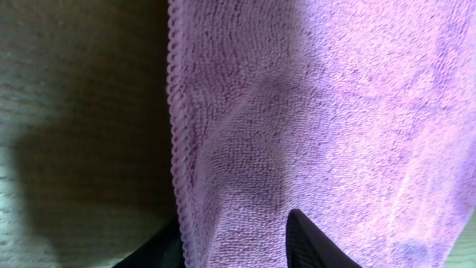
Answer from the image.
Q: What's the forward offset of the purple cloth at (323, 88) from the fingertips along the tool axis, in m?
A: 0.036 m.
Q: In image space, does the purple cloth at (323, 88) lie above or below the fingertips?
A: The purple cloth at (323, 88) appears above the fingertips in the image.
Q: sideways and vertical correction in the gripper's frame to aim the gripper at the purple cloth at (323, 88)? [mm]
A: Move the gripper 38 mm to the right and 43 mm up.
